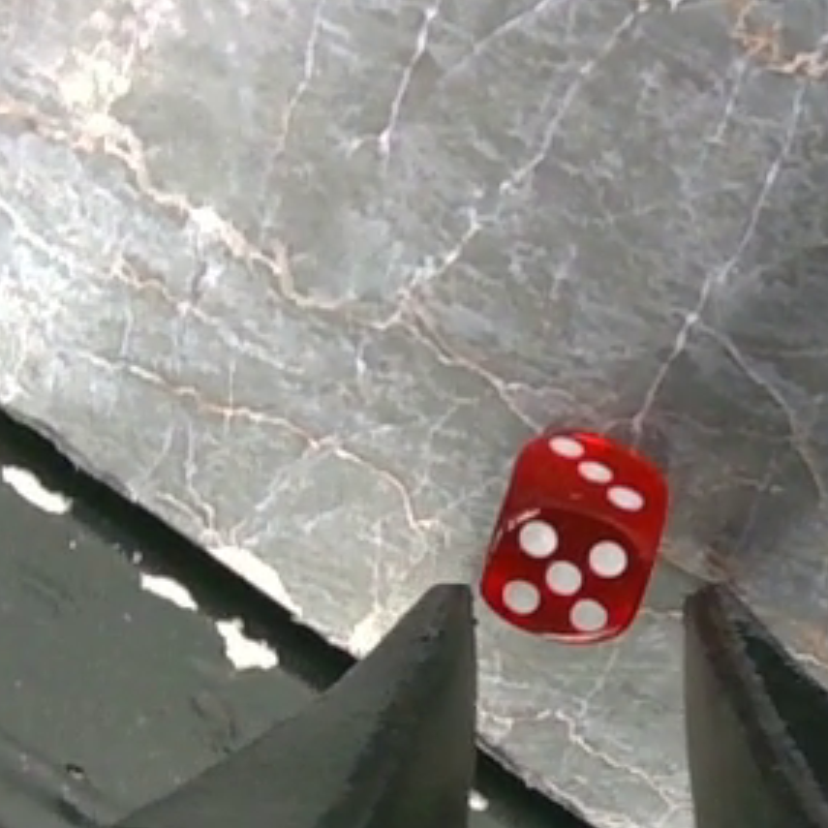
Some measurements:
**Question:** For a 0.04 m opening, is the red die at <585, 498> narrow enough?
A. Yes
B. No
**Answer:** A

